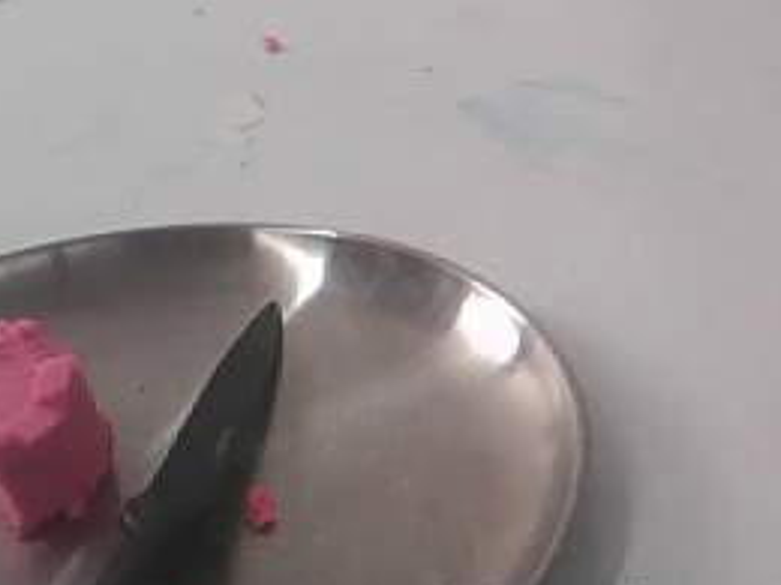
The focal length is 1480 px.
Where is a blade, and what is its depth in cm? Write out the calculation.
Pixel: (223, 436)
Edges: (192, 405), (260, 448)
Span in the image = √((260 − 192)² + (448 − 405)²) = 80 px
Actual span ≈ 2.3 cm
Depth = focal length × actual span / span in the image = 1480 × 2.3 / 80 = 42.5 cm
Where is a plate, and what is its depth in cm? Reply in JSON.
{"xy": [422, 466], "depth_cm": 41.7}
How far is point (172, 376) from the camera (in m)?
0.462
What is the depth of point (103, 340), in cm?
48.2
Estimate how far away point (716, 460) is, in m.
0.422
